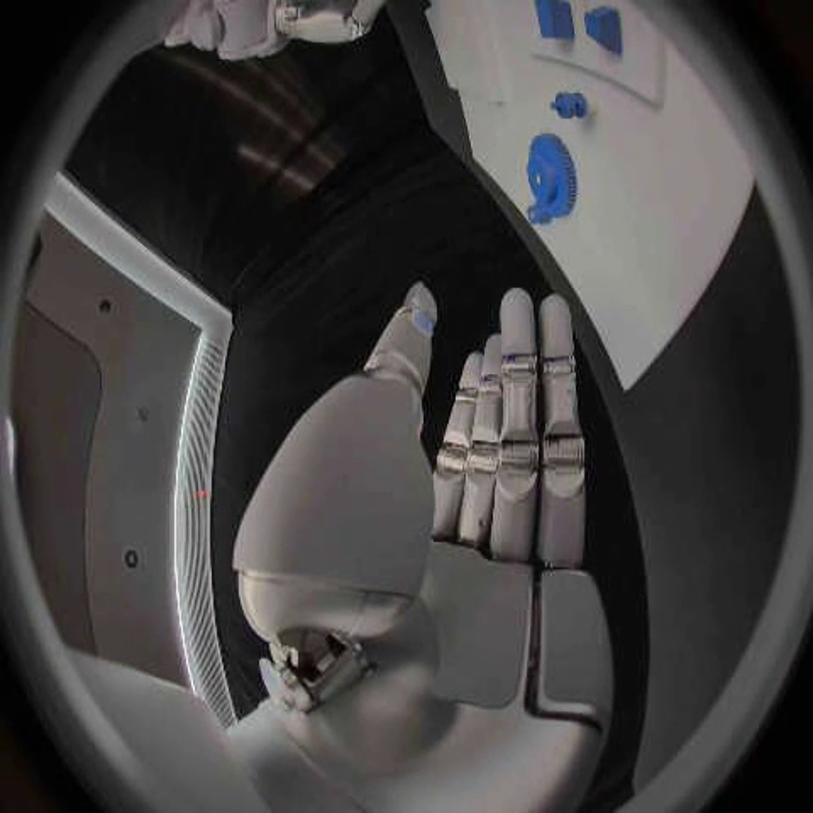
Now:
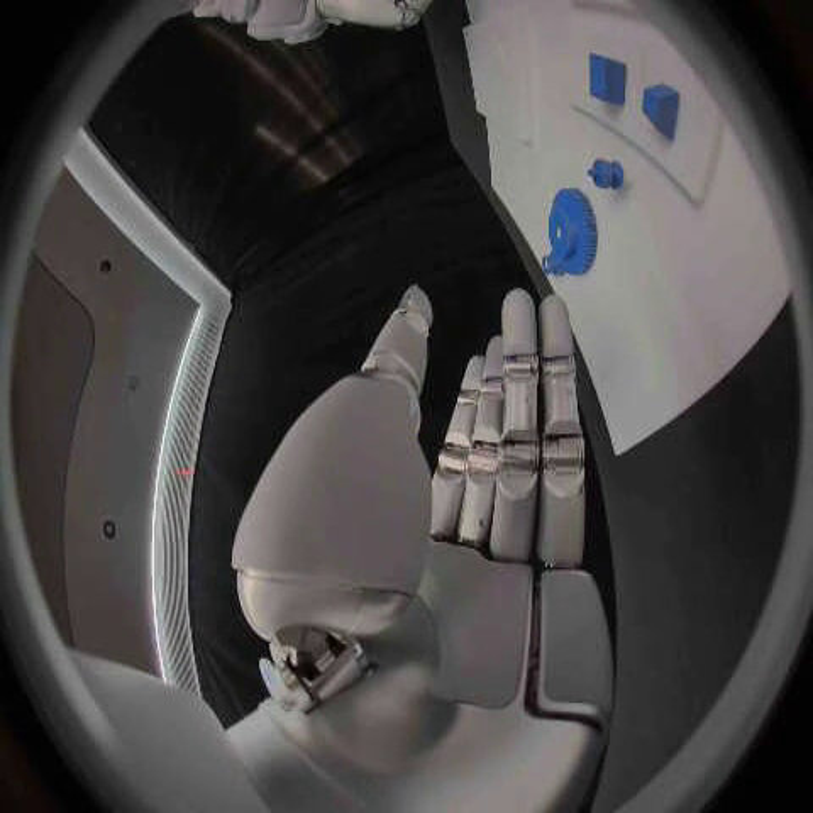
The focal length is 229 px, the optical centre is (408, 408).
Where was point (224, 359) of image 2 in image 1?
[230, 379]
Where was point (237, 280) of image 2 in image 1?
[237, 299]
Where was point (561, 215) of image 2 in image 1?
[538, 162]
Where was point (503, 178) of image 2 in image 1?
[482, 145]
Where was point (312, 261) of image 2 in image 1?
[308, 269]
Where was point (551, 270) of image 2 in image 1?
[537, 219]
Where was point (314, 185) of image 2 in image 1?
[300, 195]
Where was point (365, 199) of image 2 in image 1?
[353, 199]
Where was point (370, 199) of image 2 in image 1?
[358, 198]
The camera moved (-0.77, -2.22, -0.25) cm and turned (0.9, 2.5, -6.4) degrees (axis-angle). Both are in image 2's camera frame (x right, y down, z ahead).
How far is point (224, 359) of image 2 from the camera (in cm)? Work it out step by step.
In image 1: (230, 379)
Lens distortion: too large to triangulate
Estimated depth ≈ 149.1 cm
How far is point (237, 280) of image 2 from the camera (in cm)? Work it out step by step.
In image 1: (237, 299)
Lens distortion: too large to triangulate
Estimated depth ≈ 169.6 cm
